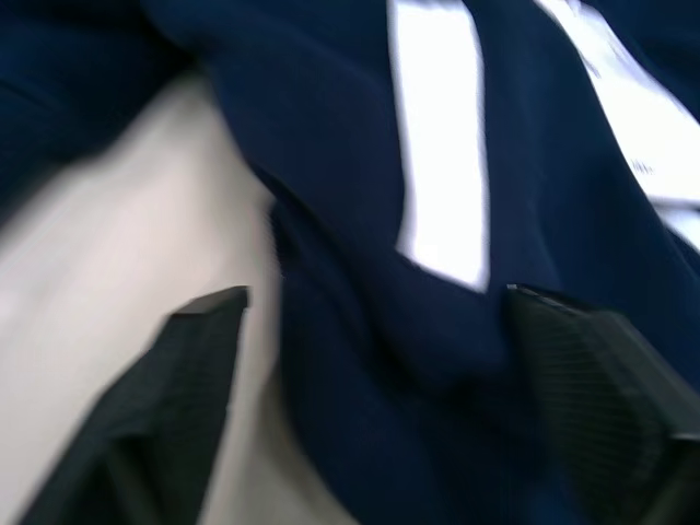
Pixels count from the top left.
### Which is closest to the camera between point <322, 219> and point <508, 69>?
Point <322, 219>.

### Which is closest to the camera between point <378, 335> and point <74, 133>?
Point <378, 335>.

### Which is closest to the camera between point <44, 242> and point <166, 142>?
Point <44, 242>.

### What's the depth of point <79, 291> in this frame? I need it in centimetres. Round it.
12cm.

